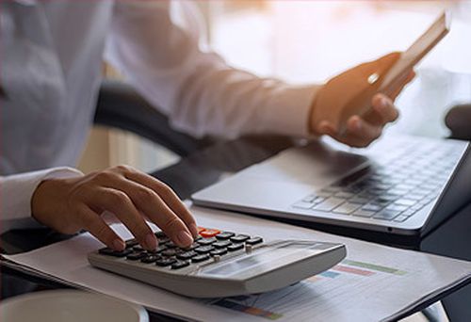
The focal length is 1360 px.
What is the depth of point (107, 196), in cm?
119.5
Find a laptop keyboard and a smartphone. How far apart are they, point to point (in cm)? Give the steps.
Laptop keyboard: at (388, 186), depth ≈ 135.2 cm
Smartphone: at (393, 72), depth ≈ 146.6 cm
Gap in the image plane ≈ 12.2 cm
Depth gap = 146.6 - 135.2 = 11.4 cm
Total distance = √(gap in the image plane² + depth gap²) = √(12.2² + 11.4²) = 16.7 cm
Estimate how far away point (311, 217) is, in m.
1.265
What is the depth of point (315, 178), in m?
1.397
